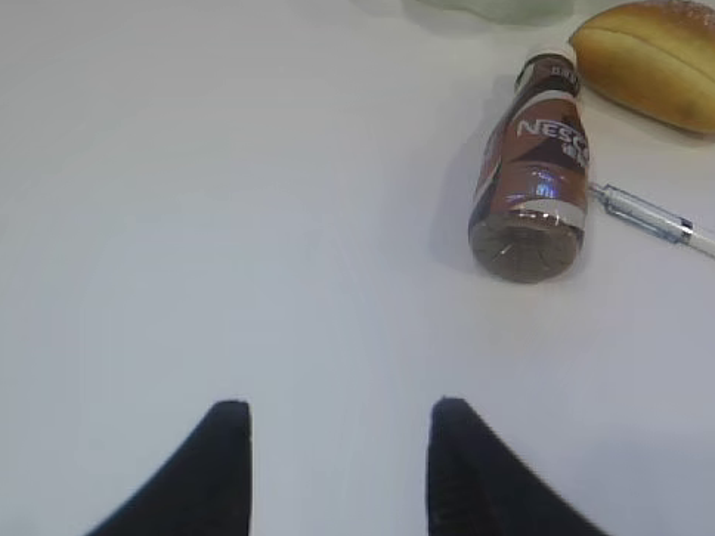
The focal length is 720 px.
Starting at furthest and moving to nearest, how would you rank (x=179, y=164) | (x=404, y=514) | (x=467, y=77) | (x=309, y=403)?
(x=467, y=77) → (x=179, y=164) → (x=309, y=403) → (x=404, y=514)

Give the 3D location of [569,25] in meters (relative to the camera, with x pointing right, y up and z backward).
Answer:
(0.153, 0.175, -0.534)

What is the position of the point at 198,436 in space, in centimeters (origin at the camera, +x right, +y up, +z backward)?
(-2.3, -2.4, -10.3)

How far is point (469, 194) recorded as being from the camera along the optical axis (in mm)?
442

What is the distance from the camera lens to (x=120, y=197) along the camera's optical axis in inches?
17.56

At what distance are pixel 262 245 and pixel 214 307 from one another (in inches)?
1.91

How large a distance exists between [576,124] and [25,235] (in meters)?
0.325

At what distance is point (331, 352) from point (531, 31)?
11.73 inches

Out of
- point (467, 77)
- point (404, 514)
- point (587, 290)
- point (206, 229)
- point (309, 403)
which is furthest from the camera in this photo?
point (467, 77)

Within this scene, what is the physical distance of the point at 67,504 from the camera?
0.334 m

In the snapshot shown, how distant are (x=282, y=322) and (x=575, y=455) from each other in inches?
6.27

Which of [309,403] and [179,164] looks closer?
[309,403]

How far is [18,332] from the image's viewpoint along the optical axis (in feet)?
1.276

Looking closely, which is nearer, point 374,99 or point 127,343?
point 127,343

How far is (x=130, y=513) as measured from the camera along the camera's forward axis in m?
0.083

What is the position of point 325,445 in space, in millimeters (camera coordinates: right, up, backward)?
(-15, -85, -350)

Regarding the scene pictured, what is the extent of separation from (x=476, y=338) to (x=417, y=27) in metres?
0.267

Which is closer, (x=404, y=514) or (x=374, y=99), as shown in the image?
(x=404, y=514)

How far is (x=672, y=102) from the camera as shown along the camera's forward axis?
1.451 ft

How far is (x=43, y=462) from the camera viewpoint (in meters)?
0.346

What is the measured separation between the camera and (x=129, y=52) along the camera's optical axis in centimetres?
53.1

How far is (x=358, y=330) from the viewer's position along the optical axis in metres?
0.387
